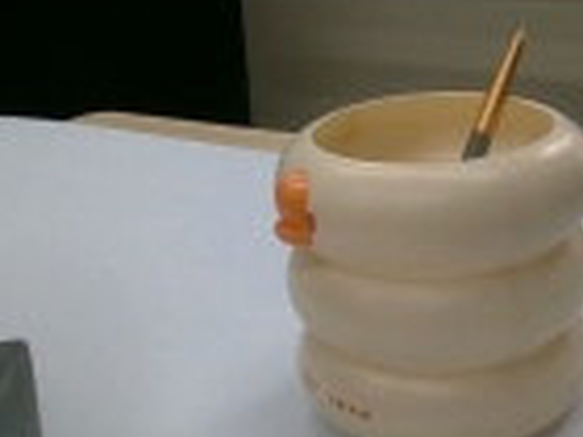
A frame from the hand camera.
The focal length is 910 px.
Could you estimate how far the surface at (397,160) is from the camera? (in cm) Answer in a sentence.
The surface at (397,160) sits about 33.1 cm away.
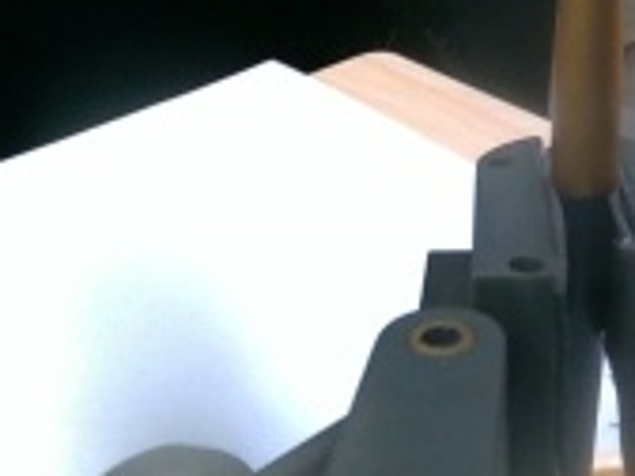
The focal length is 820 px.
Could you estimate how far the surface at (202,1) is from the camera? (in cm) Answer in a sentence.
The surface at (202,1) sits about 134.8 cm away.
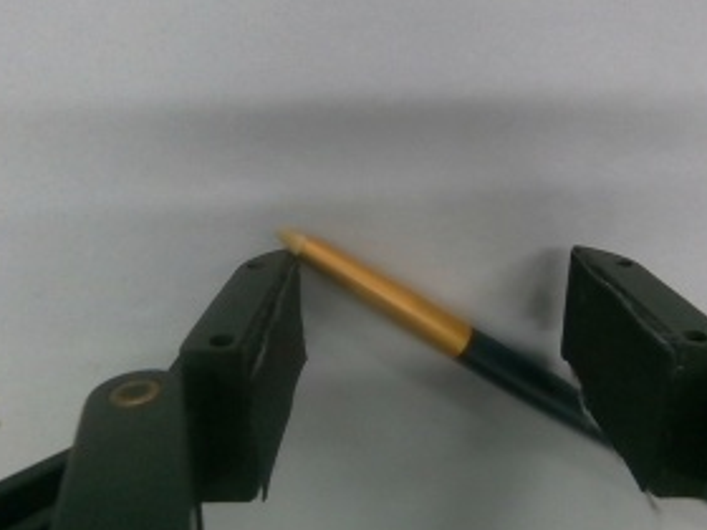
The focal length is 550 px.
Could you estimate how far the surface at (170,188) is from the camera? (in cm) Answer in a sentence.
The surface at (170,188) sits about 10.1 cm away.
